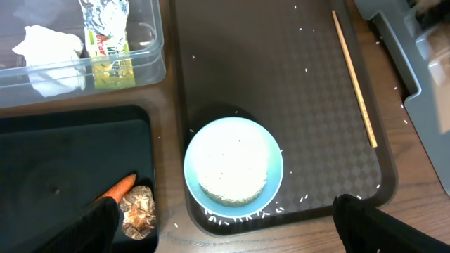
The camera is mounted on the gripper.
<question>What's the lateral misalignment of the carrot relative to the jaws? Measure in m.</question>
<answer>0.13 meters to the left.</answer>
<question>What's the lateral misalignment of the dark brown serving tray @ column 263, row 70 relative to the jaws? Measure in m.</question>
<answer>0.06 meters to the right.</answer>
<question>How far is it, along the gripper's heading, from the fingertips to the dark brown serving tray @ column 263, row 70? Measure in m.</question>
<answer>0.29 meters.</answer>
